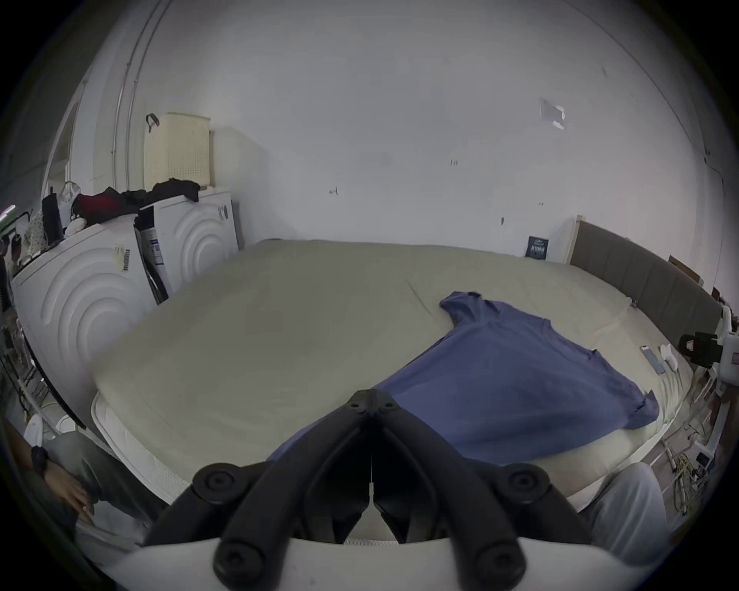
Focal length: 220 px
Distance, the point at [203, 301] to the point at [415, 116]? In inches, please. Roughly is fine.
About 49 inches
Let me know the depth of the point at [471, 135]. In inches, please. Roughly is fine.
About 34 inches
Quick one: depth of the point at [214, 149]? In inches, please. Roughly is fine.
About 38 inches
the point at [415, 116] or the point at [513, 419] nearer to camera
The point at [513, 419]
